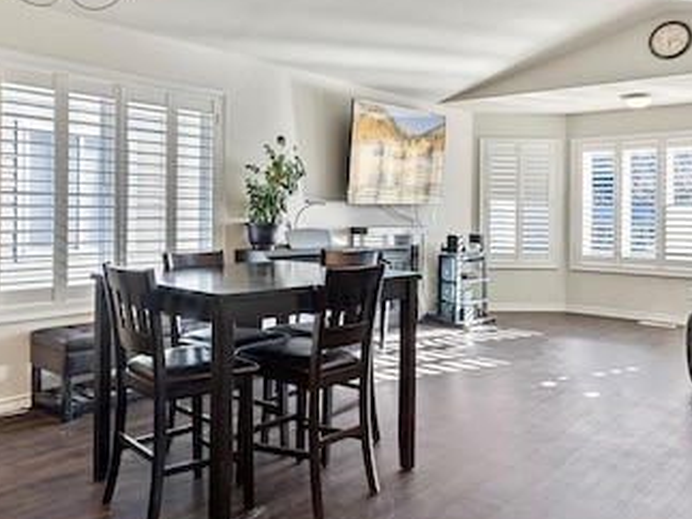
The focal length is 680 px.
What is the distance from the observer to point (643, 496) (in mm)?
3210

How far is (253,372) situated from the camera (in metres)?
2.73

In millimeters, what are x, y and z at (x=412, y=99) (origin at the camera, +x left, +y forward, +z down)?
(-706, 7591, -1771)

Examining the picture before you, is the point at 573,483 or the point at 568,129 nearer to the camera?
the point at 573,483

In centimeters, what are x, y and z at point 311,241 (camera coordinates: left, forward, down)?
(32, 607, -17)

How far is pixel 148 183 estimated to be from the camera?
4.70 metres

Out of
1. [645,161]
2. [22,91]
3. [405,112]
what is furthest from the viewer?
[645,161]

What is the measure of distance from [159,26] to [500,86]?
4164 mm

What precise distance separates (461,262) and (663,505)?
453cm

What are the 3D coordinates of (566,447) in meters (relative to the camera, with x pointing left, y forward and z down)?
(-1.13, 3.81, 0.97)

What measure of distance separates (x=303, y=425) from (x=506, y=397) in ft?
6.50

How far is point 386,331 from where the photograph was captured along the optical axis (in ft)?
22.5

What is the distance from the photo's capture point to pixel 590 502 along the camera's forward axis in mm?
3111

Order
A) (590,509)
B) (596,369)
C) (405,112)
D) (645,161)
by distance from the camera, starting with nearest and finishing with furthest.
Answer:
1. (590,509)
2. (596,369)
3. (405,112)
4. (645,161)

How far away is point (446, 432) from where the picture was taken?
3.97 m

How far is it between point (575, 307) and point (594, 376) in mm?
3559

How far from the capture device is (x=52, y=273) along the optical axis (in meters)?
4.15

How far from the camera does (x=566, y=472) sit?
3448 millimetres

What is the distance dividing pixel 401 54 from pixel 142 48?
7.87 feet

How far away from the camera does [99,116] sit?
432 centimetres

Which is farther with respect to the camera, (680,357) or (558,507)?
(680,357)

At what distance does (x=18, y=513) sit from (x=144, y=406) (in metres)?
1.54

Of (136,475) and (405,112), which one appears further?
(405,112)
